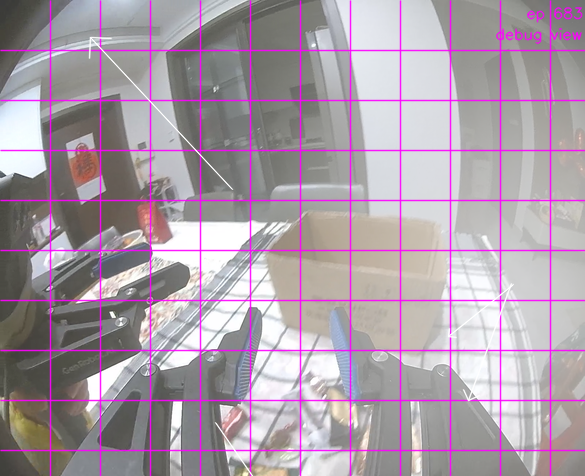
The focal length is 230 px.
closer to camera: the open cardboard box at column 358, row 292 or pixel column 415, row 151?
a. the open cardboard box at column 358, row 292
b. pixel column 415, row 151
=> a
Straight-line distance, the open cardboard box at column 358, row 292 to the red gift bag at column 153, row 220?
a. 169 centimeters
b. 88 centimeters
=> b
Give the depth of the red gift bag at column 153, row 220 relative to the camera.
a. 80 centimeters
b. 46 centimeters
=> a
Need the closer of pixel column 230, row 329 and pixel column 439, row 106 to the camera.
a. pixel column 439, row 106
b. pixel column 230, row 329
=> b
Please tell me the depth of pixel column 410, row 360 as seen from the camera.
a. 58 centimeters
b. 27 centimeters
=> b
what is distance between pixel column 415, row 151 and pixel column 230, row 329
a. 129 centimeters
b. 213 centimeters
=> a
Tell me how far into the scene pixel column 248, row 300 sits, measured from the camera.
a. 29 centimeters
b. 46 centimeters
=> b
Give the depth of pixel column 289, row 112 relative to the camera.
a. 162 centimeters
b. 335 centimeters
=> b
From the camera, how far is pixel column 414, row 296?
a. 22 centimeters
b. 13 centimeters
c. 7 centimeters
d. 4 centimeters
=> a
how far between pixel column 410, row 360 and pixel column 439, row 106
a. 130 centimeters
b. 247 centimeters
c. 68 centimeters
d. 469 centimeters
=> a
